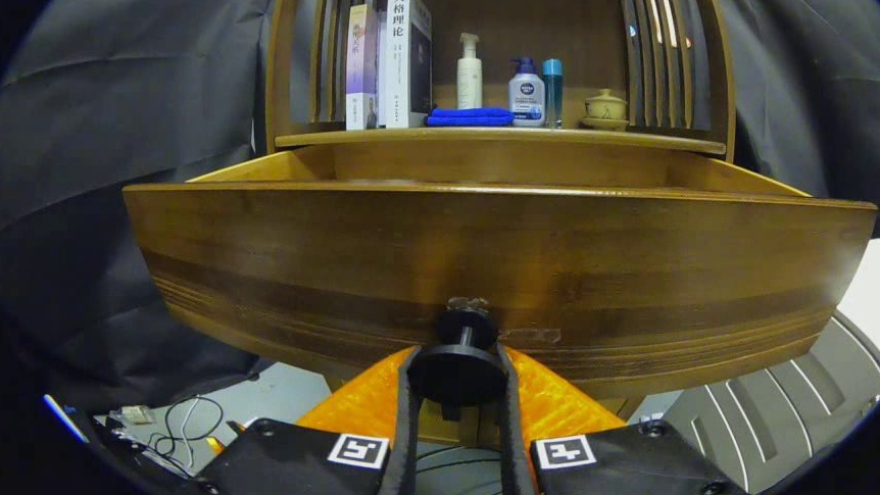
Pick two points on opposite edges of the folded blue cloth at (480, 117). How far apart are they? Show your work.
Physical size ≈ 13.6 cm
Edge pixels: (427, 117), (515, 117)
Size in pixels = 515 - 427 = 88 px
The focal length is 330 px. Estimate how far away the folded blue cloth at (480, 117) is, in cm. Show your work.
Distance from the camera = focal length * physical size / size in pixels = 330 * 13.6 / 88 = 51.0 cm
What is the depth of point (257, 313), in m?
0.164
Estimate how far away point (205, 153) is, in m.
0.669
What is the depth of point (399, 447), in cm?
6.4
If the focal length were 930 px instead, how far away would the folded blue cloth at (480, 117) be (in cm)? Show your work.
Distance from the camera = focal length * physical size / size in pixels = 930 * 13.6 / 88 = 143.7 cm
